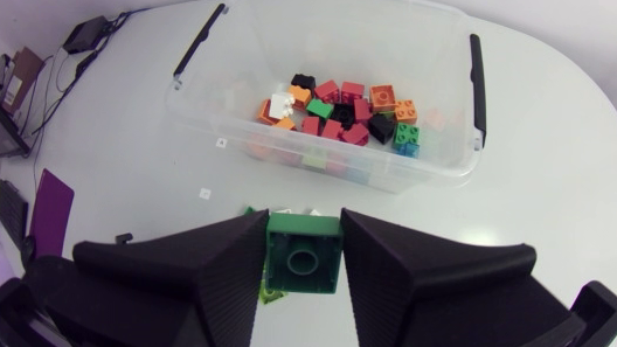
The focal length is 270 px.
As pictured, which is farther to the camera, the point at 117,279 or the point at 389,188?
the point at 389,188

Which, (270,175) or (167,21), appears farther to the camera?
(167,21)

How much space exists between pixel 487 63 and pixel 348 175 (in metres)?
0.346

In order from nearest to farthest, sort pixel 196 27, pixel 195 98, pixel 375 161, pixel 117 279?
pixel 117 279
pixel 375 161
pixel 195 98
pixel 196 27

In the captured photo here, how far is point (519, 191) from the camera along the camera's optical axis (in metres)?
0.308

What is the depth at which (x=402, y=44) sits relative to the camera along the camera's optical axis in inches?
10.65

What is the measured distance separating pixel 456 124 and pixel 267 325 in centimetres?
32.9

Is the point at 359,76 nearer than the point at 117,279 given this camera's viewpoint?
No

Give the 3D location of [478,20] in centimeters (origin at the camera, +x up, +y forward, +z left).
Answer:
(31.0, 40.4, -36.0)

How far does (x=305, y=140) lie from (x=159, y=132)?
370mm

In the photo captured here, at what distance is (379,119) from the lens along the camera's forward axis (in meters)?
0.338

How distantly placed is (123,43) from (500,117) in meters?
0.919

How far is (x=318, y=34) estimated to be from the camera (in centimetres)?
29.8

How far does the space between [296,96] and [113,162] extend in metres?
0.394

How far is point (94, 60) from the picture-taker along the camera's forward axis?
575 millimetres

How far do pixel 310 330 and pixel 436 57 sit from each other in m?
0.374

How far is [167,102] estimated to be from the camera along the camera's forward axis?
0.224m

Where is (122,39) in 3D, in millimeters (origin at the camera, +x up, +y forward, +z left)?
(382, 570, 559)

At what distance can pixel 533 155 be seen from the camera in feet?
1.036

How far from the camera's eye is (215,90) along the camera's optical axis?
0.927ft

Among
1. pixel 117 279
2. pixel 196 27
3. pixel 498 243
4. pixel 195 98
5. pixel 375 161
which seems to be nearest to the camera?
pixel 117 279

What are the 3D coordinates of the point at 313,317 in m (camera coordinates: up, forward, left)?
(-0.188, 0.311, -0.007)

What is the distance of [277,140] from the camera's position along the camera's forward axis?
0.649ft
